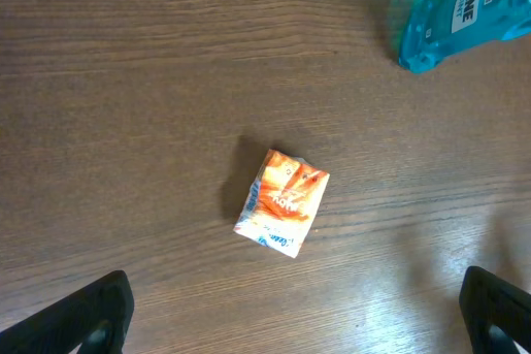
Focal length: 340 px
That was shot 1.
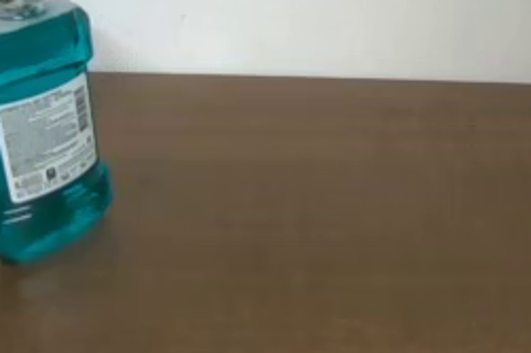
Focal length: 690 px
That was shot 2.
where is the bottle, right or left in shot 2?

Left.

